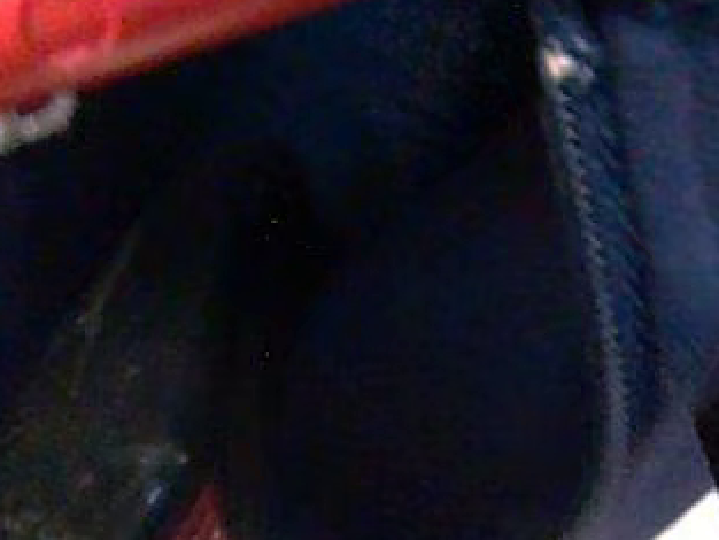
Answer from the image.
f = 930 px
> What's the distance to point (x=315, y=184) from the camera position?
0.09 m
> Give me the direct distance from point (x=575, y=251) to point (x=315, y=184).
0.04 m
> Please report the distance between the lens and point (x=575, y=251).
0.06 m
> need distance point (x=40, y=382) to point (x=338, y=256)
0.04 m
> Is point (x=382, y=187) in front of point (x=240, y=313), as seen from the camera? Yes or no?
no
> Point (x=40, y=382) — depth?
0.07 m
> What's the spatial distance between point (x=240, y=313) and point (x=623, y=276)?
0.03 m
